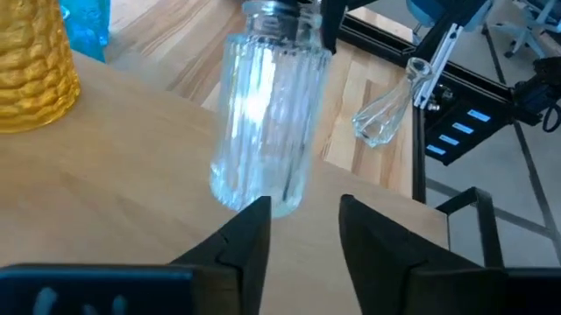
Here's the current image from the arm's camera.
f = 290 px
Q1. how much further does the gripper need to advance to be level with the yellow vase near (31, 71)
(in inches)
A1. 1.4

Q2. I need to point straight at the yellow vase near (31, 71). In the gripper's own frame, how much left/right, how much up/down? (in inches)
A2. left 4.8, up 2.0

